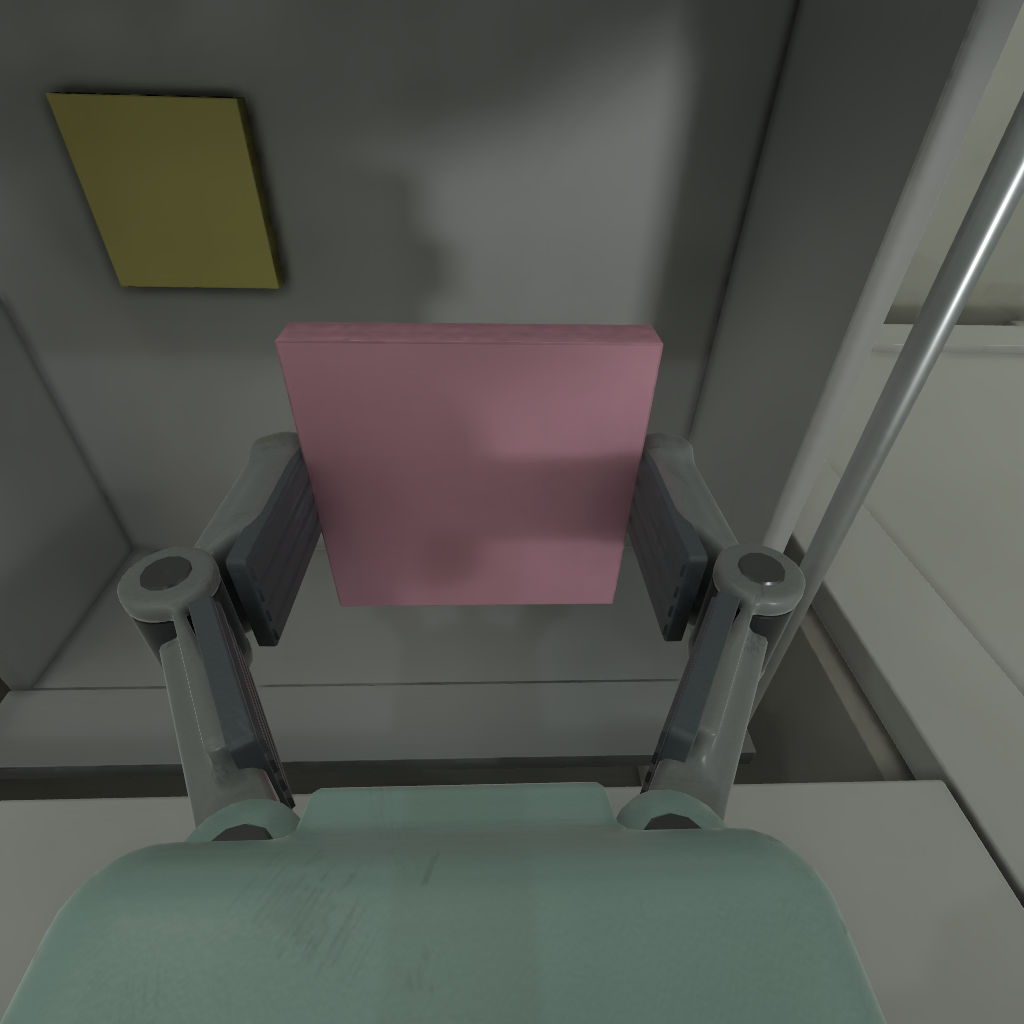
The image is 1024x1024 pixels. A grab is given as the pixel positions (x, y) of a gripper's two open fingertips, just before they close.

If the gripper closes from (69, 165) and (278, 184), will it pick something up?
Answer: Yes

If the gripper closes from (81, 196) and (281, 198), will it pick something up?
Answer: Yes

